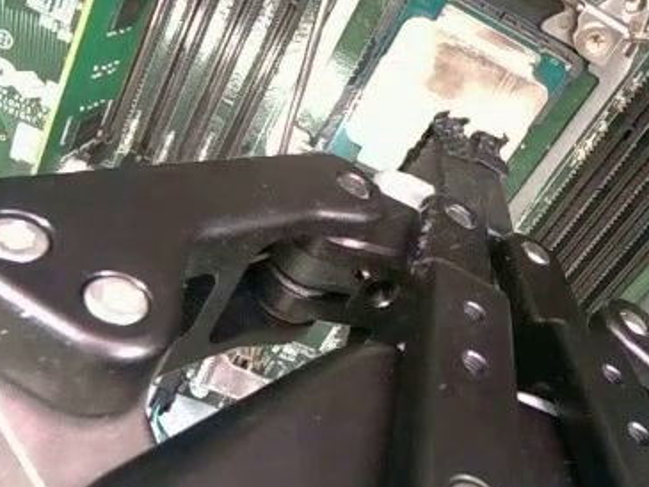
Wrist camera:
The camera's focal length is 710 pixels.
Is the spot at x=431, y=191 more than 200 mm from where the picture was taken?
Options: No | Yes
No

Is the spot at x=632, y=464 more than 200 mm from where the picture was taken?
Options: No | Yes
No

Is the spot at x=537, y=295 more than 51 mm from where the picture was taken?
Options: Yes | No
Yes

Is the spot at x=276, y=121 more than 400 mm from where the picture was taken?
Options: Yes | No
No

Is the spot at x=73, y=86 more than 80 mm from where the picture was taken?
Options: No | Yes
Yes

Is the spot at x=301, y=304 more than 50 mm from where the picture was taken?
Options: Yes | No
Yes

